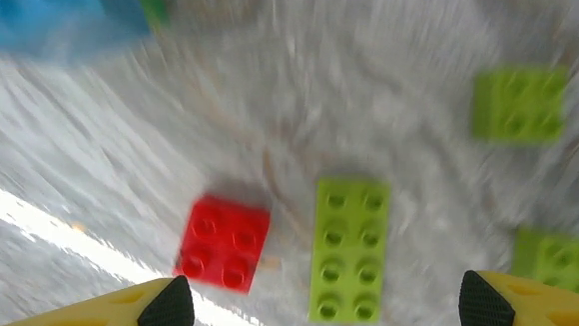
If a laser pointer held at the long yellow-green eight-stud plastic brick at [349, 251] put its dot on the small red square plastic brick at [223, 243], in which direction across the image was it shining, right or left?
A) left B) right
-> A)
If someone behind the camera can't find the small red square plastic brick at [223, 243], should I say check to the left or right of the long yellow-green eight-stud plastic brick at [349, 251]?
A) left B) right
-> A)
